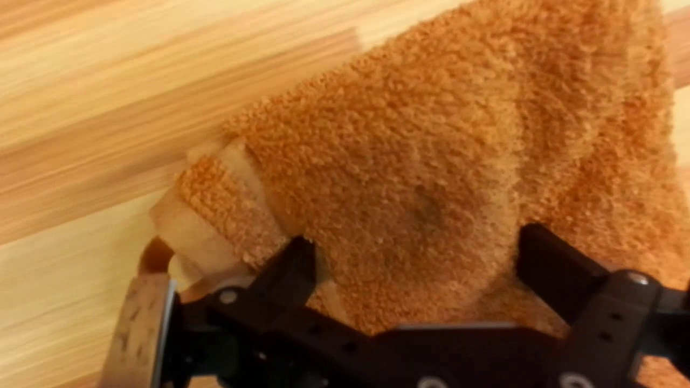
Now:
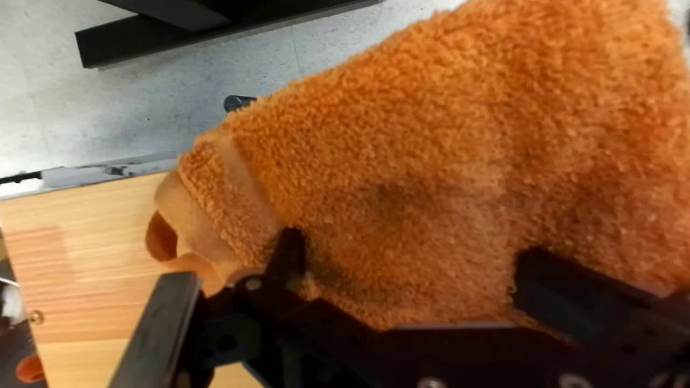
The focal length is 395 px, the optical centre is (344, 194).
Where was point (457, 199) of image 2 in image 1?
moved
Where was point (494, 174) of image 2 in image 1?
moved
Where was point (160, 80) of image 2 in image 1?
out of view
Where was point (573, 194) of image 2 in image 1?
moved
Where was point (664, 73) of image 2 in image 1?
moved
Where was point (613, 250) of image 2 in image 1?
moved
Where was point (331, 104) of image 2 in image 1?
moved
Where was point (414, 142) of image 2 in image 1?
moved
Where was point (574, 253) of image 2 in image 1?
moved
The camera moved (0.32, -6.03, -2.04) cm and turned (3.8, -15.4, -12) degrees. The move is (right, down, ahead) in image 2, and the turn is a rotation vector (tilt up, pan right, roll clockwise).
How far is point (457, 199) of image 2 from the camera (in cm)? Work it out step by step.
Match in image 1: it moved, so can't triangulate
Depth by eye ≈ 12.2 cm
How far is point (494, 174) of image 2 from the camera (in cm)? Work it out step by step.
Match in image 1: it moved, so can't triangulate
Depth by eye ≈ 11.9 cm
